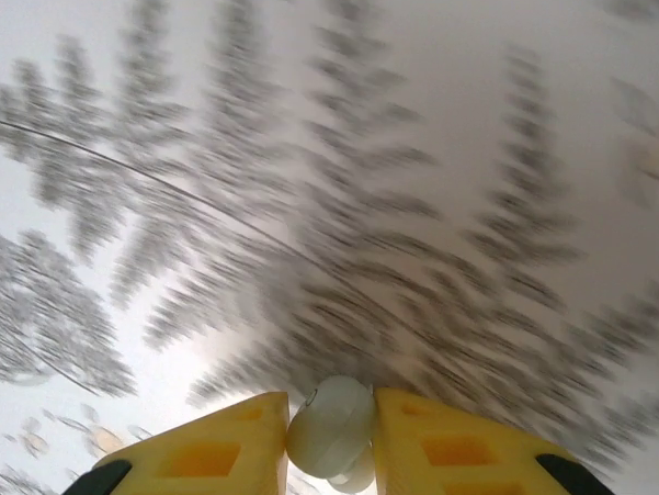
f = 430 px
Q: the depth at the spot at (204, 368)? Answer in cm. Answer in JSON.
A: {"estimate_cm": 10}
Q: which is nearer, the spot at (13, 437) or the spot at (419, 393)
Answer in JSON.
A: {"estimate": "spot at (419, 393)"}
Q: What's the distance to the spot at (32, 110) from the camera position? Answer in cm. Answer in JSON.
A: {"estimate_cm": 9}
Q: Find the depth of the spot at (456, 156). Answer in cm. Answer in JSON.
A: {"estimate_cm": 7}
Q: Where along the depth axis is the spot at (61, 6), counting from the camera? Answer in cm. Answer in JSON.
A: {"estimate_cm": 8}
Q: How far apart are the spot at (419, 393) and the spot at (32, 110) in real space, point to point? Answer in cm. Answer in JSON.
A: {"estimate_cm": 10}
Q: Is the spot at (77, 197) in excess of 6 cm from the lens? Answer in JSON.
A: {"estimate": true}
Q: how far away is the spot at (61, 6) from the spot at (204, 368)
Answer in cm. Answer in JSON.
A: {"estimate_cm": 8}
